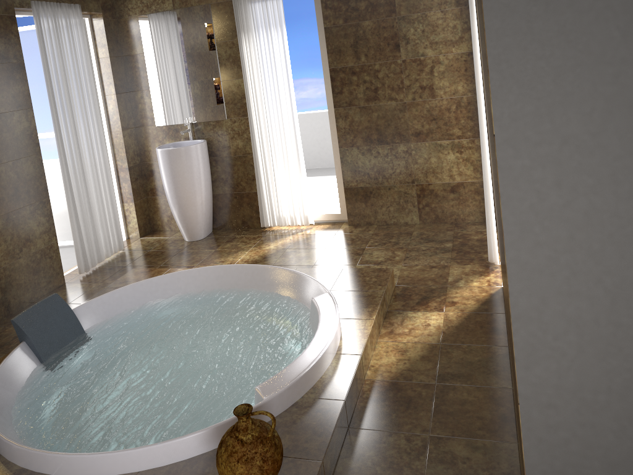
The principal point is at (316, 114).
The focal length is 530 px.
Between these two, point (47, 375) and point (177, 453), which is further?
point (47, 375)

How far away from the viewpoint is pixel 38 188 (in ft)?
13.5

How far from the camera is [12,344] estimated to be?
11.0ft

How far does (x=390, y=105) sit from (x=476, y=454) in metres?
2.89

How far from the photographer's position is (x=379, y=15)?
447 centimetres

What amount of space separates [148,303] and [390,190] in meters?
2.18

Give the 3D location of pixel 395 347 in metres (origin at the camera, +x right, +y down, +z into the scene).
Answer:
(0.41, 1.21, 2.79)

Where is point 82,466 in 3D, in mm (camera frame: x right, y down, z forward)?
(-864, 1299, 1972)

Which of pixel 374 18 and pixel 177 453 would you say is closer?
pixel 177 453

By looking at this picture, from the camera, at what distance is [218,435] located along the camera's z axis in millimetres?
2038

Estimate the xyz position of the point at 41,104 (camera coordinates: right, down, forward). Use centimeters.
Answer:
(-268, -9, 520)

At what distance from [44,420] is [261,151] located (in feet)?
9.23

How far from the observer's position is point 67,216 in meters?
5.31

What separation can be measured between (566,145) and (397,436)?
6.45 ft

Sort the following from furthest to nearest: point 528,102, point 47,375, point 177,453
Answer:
point 47,375, point 177,453, point 528,102

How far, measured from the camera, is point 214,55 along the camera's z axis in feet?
16.2

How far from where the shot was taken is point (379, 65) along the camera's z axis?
4.53 m

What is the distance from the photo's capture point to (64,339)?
3.09 m

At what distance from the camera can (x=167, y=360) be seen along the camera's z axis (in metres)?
2.79

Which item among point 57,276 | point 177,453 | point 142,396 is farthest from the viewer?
point 57,276

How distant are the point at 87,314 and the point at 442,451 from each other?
2.28m

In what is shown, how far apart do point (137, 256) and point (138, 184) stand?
32.5 inches

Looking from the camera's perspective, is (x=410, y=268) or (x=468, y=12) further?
(x=468, y=12)
